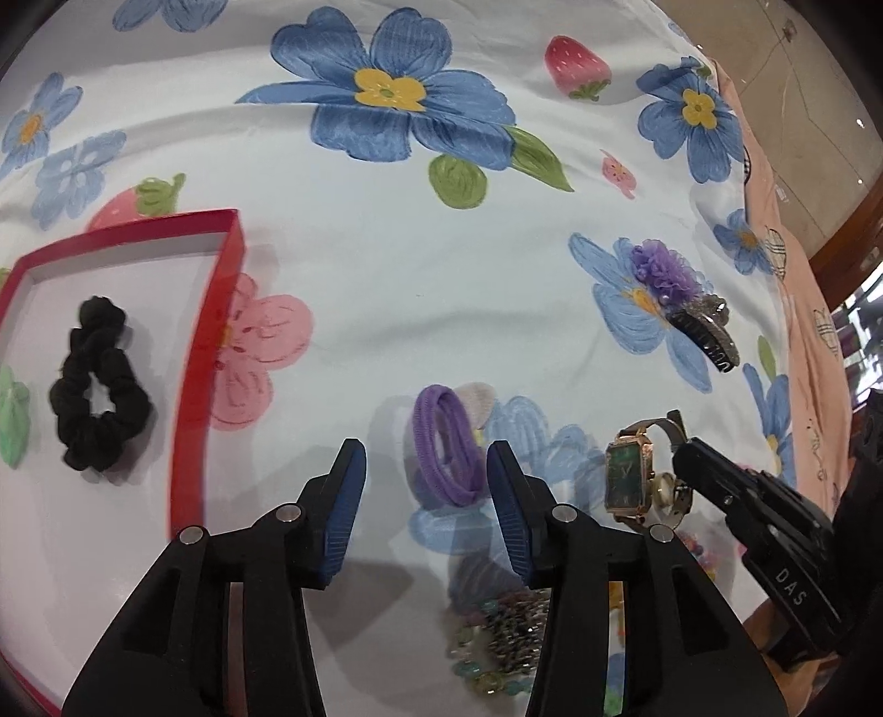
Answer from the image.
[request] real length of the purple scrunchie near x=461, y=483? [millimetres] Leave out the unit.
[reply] 55
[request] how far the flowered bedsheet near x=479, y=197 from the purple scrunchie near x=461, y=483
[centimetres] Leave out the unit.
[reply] 20
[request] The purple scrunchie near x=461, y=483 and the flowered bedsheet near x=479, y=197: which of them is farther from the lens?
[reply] flowered bedsheet
